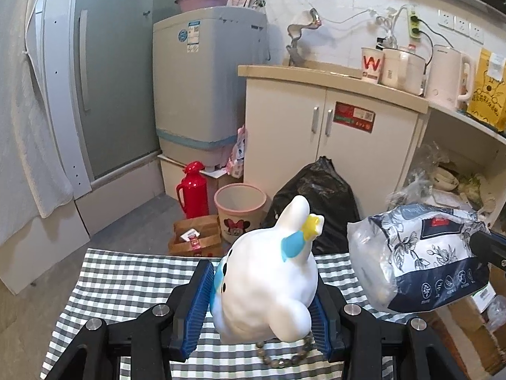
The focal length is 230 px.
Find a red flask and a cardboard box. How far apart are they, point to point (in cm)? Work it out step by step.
Red flask: pixel (193, 185), depth ≈ 102.6 cm
Cardboard box: pixel (208, 245), depth ≈ 79.8 cm
Offset in the image plane ≈ 25.7 cm
Depth offset = 102.6 - 79.8 = 22.8 cm
Total distance = √(offset in the image plane² + depth offset²) = √(25.7² + 22.8²) = 34.4 cm
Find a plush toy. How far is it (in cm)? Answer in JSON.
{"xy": [265, 281], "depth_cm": 7.4}
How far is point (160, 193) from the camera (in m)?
1.457
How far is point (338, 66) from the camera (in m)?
0.985
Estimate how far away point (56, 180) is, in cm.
77.2
